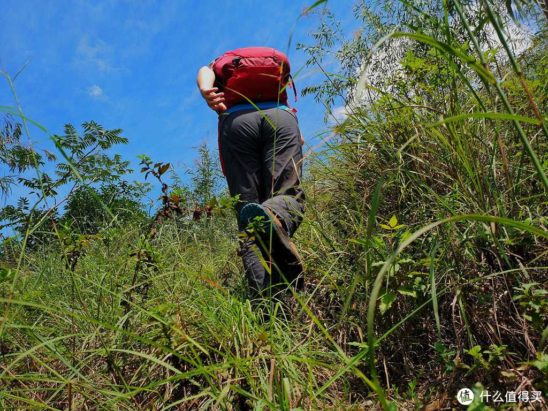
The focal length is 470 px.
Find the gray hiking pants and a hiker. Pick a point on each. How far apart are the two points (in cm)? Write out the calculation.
Gray hiking pants: at (263, 176), depth ≈ 203.8 cm
Hiker: at (260, 157), depth ≈ 202.3 cm
Offset across the image ≈ 8.3 cm
Depth offset = 203.8 - 202.3 = 1.5 cm
Distance = √(offset across the image² + depth offset²) = √(8.3² + 1.5²) = 8.4 cm
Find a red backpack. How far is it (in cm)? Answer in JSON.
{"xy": [252, 75], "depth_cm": 198.8}
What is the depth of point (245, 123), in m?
1.937
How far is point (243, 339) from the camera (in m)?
1.327
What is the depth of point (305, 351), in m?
1.354
